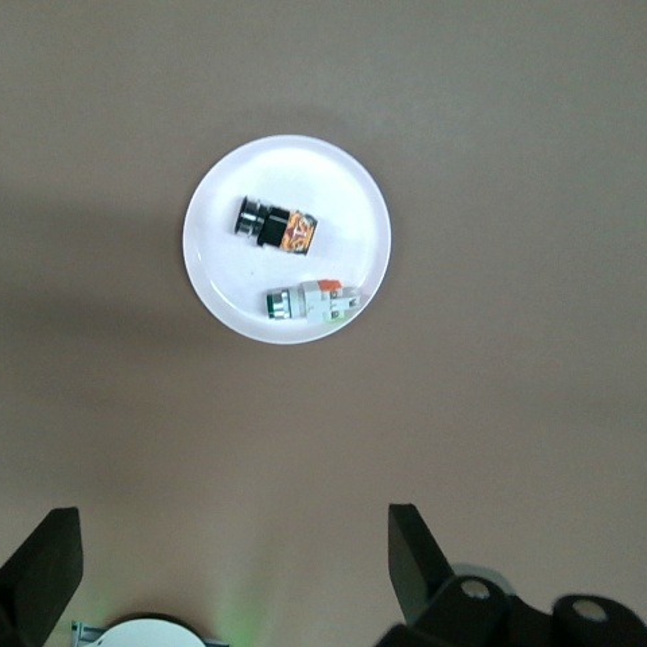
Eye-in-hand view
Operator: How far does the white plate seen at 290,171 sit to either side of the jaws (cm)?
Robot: 3 cm right
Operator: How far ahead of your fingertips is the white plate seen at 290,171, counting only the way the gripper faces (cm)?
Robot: 31 cm
